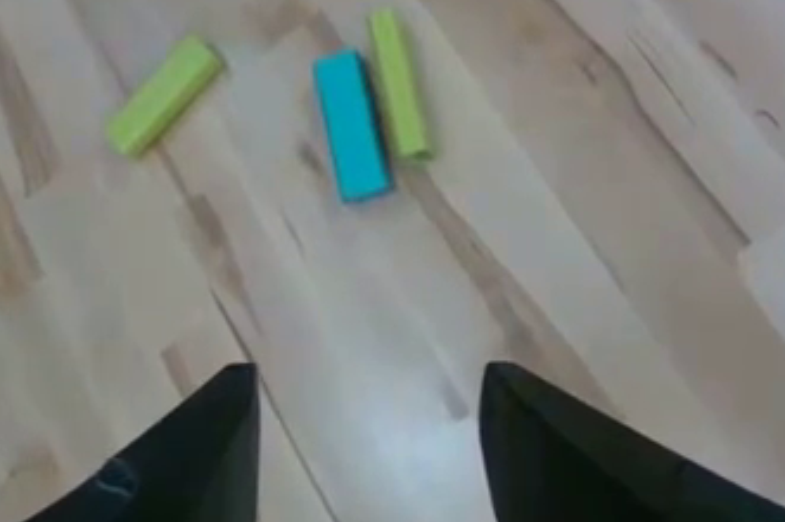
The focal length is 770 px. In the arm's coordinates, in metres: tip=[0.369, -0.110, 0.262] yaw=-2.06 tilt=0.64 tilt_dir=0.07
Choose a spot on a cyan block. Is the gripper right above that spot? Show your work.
Cyan block: at (349, 122)
Spot straight below the gripper: (553, 402)
Gap right in the image: about -0.090 m
Gap up in the image: about 0.140 m
Image right, in the arm's axes = (cos(yaw), sin(yaw)) = (cos(-2.06), sin(-2.06)) = (-0.470, -0.883)
Image up, in the arm's axes = (-sin(yaw), cos(yaw)) = (0.883, -0.470)
Move = gap right * image right + gap up * image up = -0.090 * (-0.470, -0.883) + 0.140 * (0.883, -0.470) = (0.166, 0.014) m
New position = tip + move = (0.369, -0.110) + (0.166, 0.014) = (0.535, -0.096) m
Length of the move = sqrt(0.166^2 + 0.014^2) = 0.167 m
Lined up (within 0.02 m)? 0.167 >= 0.02, so no
